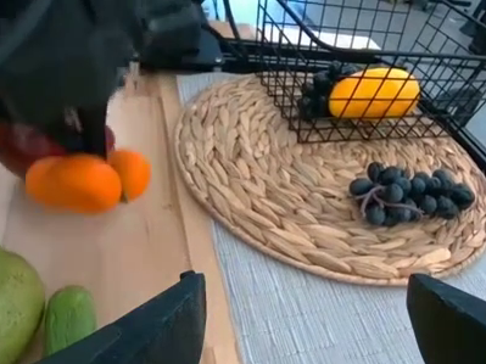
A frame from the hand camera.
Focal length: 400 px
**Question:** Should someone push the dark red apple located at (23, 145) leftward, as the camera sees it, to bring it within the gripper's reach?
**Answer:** No.

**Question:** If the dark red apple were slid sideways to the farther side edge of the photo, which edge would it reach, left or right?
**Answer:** Right.

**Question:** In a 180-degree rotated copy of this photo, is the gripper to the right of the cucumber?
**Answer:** No.

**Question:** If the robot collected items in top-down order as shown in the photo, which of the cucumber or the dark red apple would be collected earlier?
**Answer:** The dark red apple.

